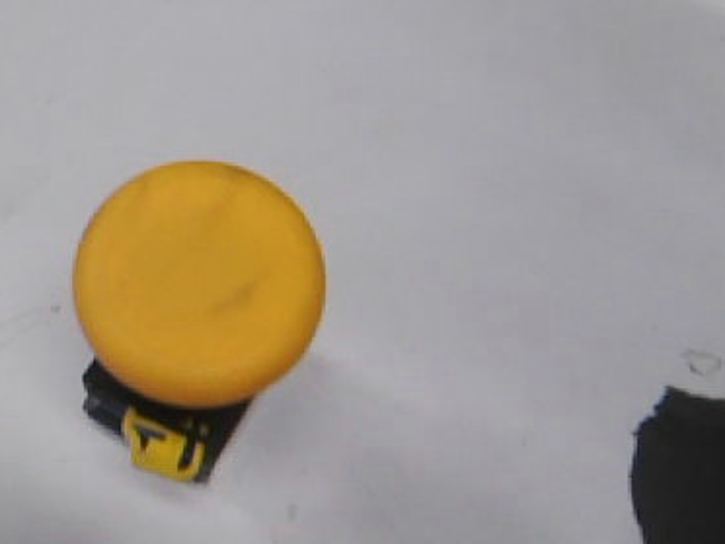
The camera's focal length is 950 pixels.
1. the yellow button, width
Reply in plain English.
The estimated width of the yellow button is 3.7 cm.
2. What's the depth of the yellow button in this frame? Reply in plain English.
The yellow button appears at a camera distance of 14.3 cm.
